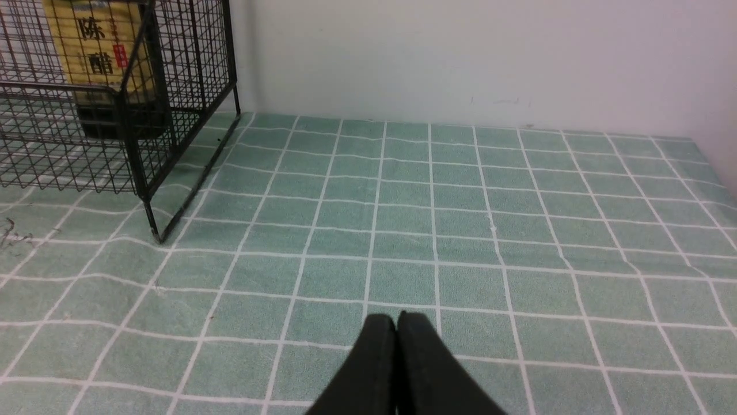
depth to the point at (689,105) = 54.9 centimeters
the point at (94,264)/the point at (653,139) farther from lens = the point at (653,139)
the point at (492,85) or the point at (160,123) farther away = the point at (492,85)
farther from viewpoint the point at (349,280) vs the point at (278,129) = the point at (278,129)
